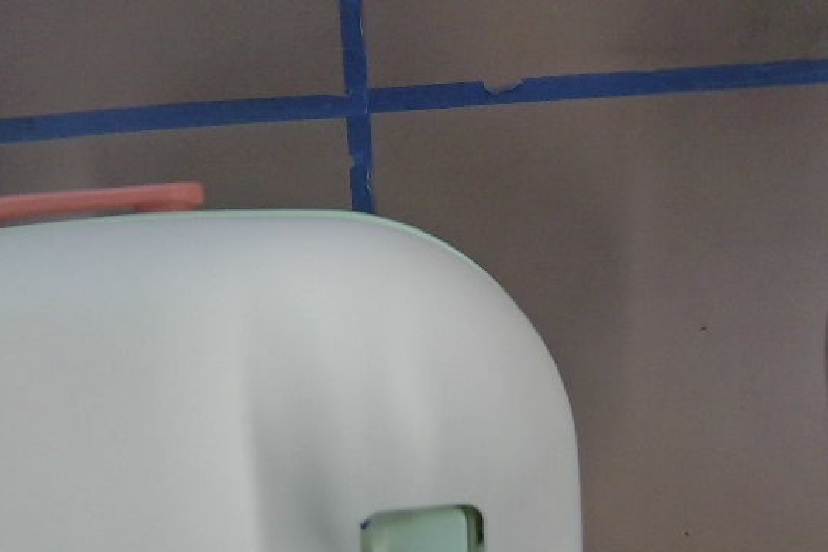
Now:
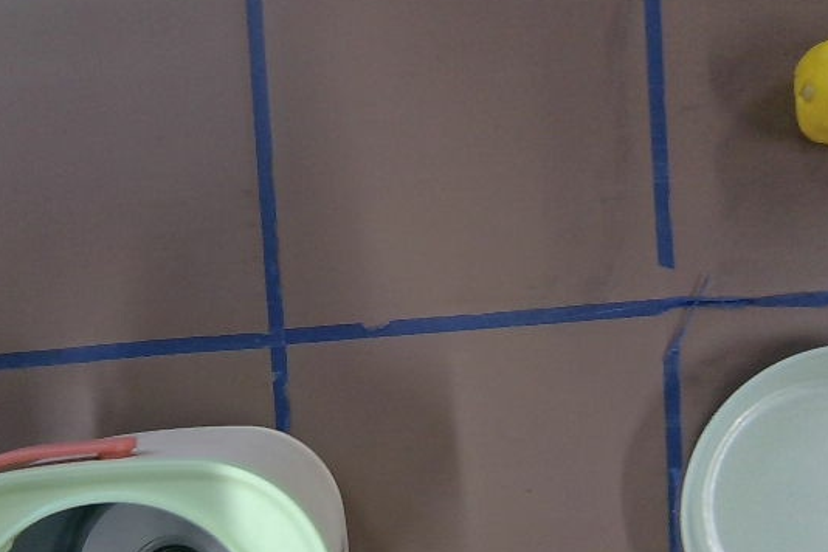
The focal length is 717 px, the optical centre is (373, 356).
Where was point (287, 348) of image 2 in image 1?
[372, 118]
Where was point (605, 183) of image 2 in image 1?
out of view
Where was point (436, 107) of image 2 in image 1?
out of view
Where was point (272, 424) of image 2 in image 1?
hidden
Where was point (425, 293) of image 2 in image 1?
[577, 37]
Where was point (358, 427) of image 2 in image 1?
[473, 236]
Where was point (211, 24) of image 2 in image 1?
out of view
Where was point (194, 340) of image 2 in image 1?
[235, 104]
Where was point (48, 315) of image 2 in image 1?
[13, 63]
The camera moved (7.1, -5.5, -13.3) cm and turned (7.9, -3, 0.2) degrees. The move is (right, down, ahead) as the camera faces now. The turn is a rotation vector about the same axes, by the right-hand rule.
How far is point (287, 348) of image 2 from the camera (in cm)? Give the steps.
Same point in image 1: (372, 118)
Lens distortion: small
Without the rotation = (372, 118) rotated by (-7.9, 3, -0.2) degrees = (408, 223)
Parallax in y = 223 - 348 = -125 px
Pixels from centre = 223 - 356 = -133 px
Depth = (focal length * move down - pixels from centre * move ahead) / parallax = (717 * (-5.5) - (-133) * (-13.3)) / (-125) = (-3943.5 - 1768.9) / (-125) = -5712.4 / (-125) = 45.7 cm
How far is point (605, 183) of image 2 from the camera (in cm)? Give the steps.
Same point in image 1: out of view, so can't triangulate
Depth ~ 44.5 cm
